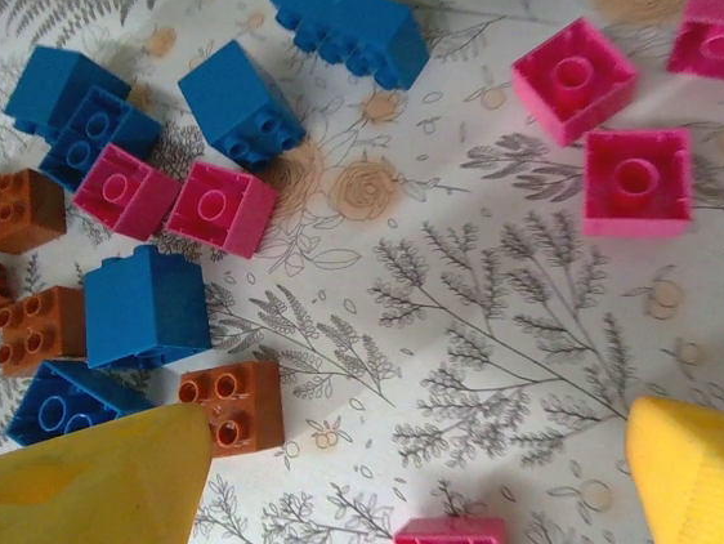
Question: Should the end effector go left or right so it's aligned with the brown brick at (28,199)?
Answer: Left

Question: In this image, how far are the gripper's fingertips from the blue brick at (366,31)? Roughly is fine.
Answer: Approximately 6 in

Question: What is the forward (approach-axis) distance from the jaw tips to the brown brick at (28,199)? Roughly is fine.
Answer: Approximately 6 in

